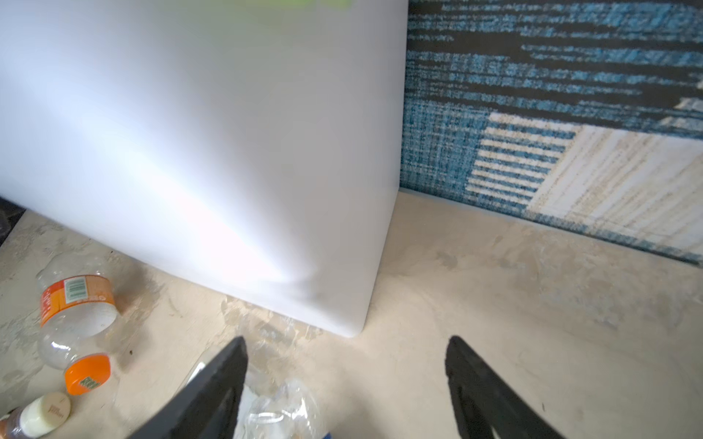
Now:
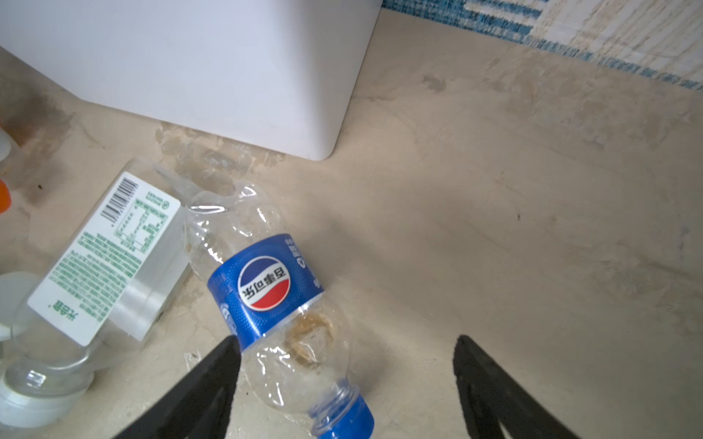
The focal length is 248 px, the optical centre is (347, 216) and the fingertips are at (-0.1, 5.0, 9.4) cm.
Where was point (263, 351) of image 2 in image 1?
out of view
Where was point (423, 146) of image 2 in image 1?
[442, 323]
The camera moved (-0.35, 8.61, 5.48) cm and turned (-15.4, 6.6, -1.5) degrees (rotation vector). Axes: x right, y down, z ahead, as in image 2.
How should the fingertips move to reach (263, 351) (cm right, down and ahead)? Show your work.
In image 1: out of view, so can't triangulate
Estimated depth ≈ 12.4 cm
Right of the camera ≈ -4.2 cm
Down from the camera ≈ 6.3 cm
From the fingertips = (right, down, depth) - fingertips = (-4.2, 6.3, 12.4) - (-0.1, 5.0, 9.4) = (-4.1, 1.3, 3.0) cm
Between the fingers? no
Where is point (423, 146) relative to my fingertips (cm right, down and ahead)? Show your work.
In image 1: (442, 323)
Lens distortion: small, but non-square pixels can throw off triangulation
Estimated depth ≈ 21.0 cm
Right of the camera ≈ 6.4 cm
Down from the camera ≈ -5.5 cm
From the fingertips = (right, down, depth) - fingertips = (6.4, -5.5, 21.0) - (-0.1, 5.0, 9.4) = (6.5, -10.5, 11.6) cm
Between the fingers? no
